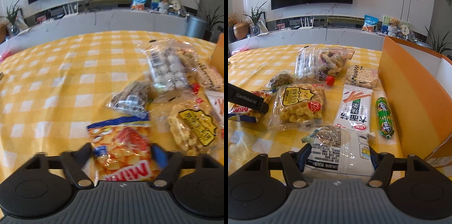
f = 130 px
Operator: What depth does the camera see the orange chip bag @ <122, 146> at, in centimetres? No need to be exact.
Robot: 13 centimeters
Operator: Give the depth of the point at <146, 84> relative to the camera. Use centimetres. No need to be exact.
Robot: 19 centimeters
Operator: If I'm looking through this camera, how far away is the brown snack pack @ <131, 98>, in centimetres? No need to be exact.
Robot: 17 centimeters
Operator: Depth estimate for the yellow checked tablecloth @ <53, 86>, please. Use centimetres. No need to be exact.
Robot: 24 centimeters
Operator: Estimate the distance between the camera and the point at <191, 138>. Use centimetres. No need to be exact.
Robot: 13 centimeters
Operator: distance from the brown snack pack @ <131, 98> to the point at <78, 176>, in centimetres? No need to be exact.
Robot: 13 centimeters
